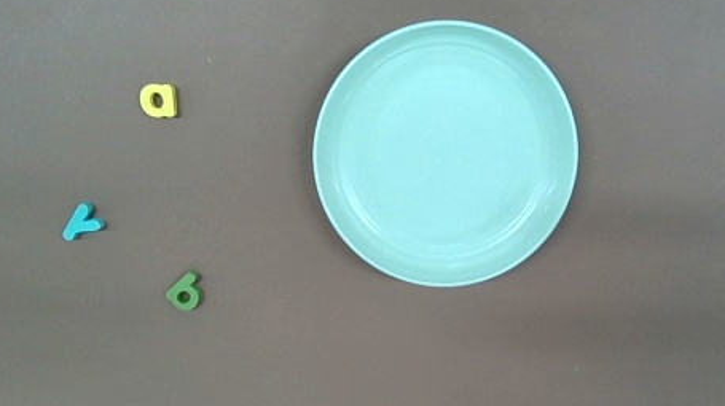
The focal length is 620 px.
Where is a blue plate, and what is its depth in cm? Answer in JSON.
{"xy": [445, 145], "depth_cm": 47.8}
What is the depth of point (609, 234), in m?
0.504
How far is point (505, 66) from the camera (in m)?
0.452
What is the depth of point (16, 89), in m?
0.468
